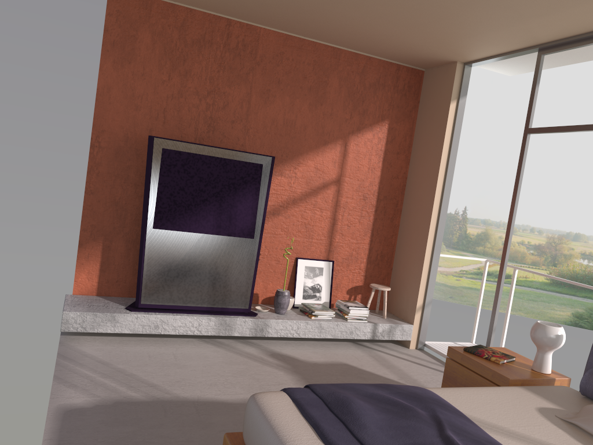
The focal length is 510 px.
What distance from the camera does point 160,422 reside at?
325 centimetres

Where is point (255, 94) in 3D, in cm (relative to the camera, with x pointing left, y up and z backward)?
(42, 132, -529)

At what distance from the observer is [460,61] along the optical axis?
5449mm

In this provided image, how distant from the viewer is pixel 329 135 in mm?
5651

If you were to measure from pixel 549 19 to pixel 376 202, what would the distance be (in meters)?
2.61

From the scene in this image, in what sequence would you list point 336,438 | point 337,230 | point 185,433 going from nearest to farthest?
point 336,438 < point 185,433 < point 337,230

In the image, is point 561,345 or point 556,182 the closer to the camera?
point 561,345

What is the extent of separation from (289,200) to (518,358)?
2.76 meters

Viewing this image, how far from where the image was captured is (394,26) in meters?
4.68

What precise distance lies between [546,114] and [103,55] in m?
19.9

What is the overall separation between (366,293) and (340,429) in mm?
3891

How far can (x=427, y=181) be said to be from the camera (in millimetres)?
5730

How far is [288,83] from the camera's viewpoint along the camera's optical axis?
17.7 ft

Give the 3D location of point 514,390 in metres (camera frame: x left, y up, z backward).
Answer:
(-1.32, -1.02, -3.11)

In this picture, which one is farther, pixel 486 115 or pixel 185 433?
pixel 486 115

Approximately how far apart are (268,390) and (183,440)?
1032mm

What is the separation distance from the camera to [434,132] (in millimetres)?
5711

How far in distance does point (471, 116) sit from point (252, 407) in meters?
21.1

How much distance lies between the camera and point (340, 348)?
17.5 feet

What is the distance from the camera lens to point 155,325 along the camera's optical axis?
462 cm

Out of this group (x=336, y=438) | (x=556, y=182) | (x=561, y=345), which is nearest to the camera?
(x=336, y=438)

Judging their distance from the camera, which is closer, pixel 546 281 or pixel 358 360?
pixel 358 360

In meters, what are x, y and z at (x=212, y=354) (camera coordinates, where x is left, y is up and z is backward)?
(0.75, -1.18, -4.59)
